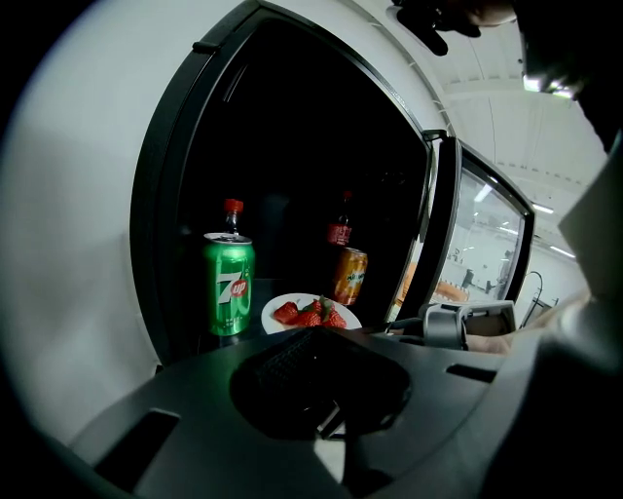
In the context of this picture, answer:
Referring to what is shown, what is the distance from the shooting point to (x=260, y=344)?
0.07 metres

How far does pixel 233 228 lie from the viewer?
19.3cm

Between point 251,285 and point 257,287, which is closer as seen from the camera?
point 251,285

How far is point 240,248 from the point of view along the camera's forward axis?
0.14 metres

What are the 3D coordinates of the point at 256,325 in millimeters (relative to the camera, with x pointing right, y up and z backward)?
(-80, -104, -187)

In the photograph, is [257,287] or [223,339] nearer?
[223,339]

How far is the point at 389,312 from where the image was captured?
27.2 cm

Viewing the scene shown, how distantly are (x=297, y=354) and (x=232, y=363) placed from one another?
43 millimetres

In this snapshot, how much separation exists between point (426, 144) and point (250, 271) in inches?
14.48

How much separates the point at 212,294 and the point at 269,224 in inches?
8.73

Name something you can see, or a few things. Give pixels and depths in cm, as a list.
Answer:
- green can (227, 286): 13.0 cm

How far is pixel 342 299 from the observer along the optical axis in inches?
11.09

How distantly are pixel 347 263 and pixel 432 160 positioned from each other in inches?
11.03

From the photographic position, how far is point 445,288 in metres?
1.27

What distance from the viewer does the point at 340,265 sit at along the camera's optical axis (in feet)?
0.93

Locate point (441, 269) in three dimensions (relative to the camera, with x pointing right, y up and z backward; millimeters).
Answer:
(220, -32, -205)

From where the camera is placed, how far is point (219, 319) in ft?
0.44

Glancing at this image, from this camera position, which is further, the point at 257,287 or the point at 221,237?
the point at 257,287
